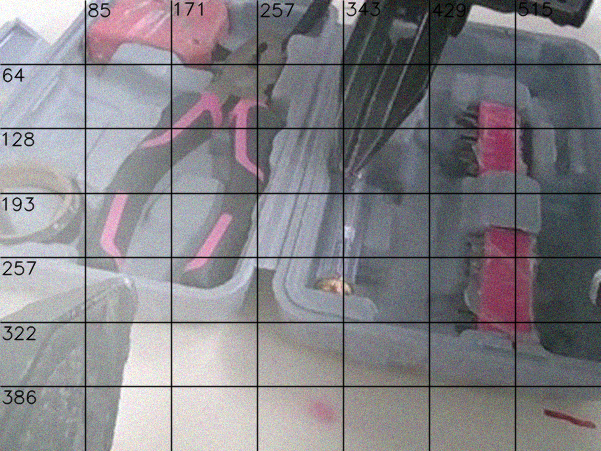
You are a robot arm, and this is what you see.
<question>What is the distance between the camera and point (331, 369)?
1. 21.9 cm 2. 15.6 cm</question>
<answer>1.</answer>
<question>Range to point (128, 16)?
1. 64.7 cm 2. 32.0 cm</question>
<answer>2.</answer>
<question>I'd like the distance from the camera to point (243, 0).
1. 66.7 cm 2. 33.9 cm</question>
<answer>2.</answer>
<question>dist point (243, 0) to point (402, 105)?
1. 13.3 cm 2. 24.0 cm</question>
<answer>1.</answer>
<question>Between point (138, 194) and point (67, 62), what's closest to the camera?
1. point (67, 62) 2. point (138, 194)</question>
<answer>2.</answer>
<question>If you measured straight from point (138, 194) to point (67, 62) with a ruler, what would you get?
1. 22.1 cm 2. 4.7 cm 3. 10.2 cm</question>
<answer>3.</answer>
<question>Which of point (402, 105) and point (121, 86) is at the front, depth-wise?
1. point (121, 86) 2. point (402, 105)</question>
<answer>2.</answer>
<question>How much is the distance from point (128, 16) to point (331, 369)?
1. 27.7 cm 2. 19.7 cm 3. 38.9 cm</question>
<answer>2.</answer>
